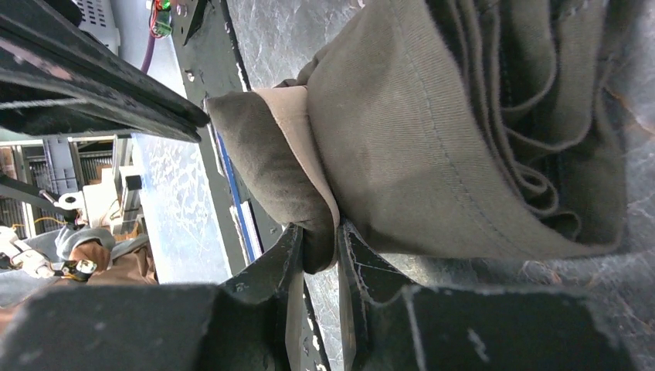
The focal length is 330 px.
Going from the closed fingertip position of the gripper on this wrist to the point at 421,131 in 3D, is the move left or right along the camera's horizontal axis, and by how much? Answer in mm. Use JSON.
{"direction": "right", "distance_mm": 26}

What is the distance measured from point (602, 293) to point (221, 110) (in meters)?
0.139

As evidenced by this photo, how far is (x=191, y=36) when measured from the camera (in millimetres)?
297

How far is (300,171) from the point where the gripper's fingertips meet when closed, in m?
0.029

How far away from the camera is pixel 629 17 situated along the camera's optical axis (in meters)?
0.075

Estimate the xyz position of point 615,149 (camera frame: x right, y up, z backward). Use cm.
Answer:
(7.0, 0.9, -7.9)

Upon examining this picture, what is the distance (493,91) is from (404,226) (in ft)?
0.174

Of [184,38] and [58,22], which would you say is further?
[184,38]

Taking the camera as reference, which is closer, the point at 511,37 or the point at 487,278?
the point at 511,37

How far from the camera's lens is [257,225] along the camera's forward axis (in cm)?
25.2

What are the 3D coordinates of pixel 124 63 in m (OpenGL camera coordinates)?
(-0.065, 0.040, -0.107)

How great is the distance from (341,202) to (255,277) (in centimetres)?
6.3

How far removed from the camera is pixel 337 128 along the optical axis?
0.127 m

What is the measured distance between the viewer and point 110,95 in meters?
0.104

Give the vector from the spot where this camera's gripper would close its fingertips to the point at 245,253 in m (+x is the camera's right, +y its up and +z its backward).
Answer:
(-0.063, -0.037, -0.119)

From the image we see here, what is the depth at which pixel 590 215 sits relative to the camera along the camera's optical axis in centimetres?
8.4

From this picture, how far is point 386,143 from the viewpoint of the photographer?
0.104 m

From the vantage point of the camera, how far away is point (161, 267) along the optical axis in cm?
62.0

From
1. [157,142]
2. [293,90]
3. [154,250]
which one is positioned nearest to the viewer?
[293,90]

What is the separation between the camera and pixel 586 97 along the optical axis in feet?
0.247

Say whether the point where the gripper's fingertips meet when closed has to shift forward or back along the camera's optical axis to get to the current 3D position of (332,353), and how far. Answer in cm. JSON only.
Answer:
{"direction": "forward", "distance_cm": 4.8}

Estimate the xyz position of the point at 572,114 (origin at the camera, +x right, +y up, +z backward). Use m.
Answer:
(0.058, 0.017, -0.078)

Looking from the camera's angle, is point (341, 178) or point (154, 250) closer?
point (341, 178)

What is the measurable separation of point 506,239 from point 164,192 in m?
0.501

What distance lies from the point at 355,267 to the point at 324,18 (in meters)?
0.122

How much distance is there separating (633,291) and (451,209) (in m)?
0.047

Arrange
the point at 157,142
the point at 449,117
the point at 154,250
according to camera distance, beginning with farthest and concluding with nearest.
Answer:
the point at 154,250
the point at 157,142
the point at 449,117
